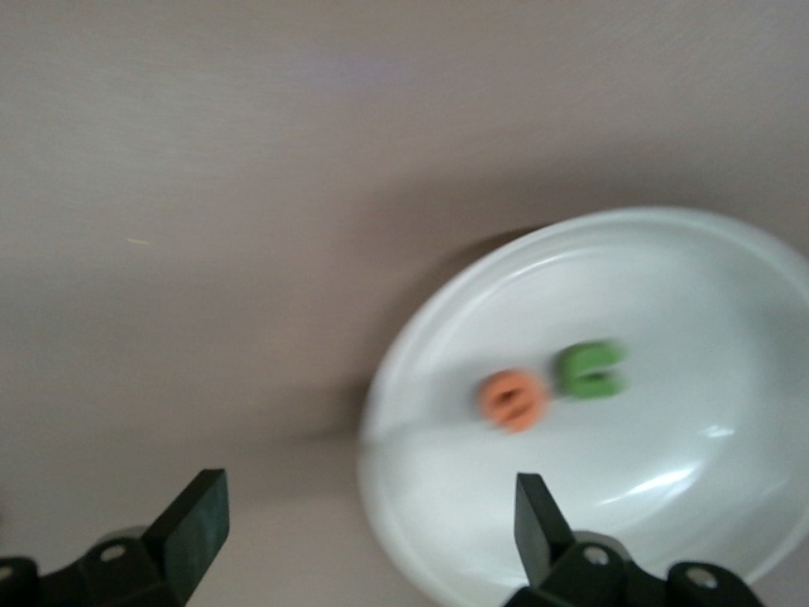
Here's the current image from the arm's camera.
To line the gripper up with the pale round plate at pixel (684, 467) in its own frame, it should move 13.9cm right and 2.2cm down.
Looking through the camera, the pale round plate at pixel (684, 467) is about 22.4cm away.
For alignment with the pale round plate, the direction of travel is right.
